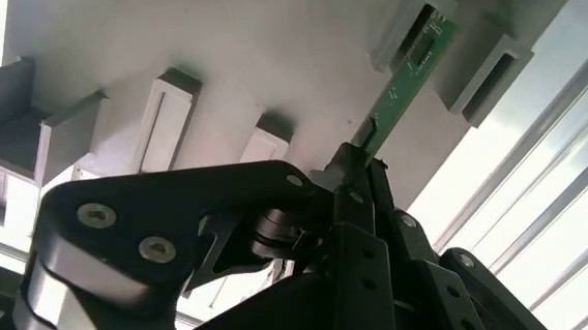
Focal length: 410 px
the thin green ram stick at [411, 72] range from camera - 15.4 centimetres
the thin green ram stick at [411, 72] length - 5.6 centimetres
